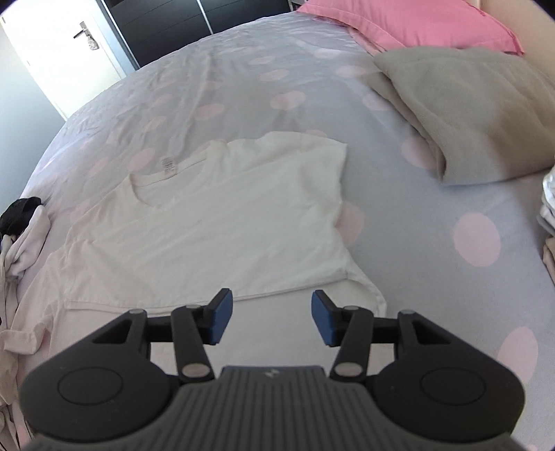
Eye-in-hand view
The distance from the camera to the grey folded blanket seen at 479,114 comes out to 26.0 centimetres.
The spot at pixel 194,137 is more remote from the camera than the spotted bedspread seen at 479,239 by 23.6 centimetres.
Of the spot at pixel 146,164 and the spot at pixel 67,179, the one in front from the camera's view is the spot at pixel 146,164.
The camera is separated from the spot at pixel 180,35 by 165.0 centimetres.
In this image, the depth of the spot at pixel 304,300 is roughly 25.3 centimetres.
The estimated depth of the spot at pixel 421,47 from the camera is 33.3 centimetres.
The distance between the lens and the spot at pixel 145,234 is 35.9 centimetres.
